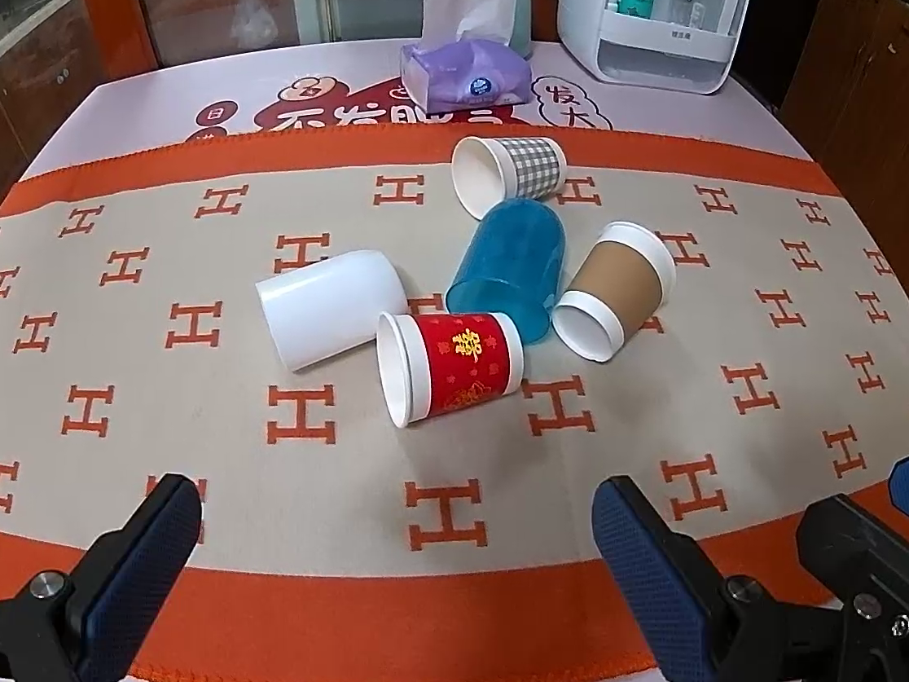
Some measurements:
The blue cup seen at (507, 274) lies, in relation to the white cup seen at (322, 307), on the right side of it in the image.
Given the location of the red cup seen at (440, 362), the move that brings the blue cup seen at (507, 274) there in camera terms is 47 millimetres to the left, 55 millimetres down and 32 millimetres back.
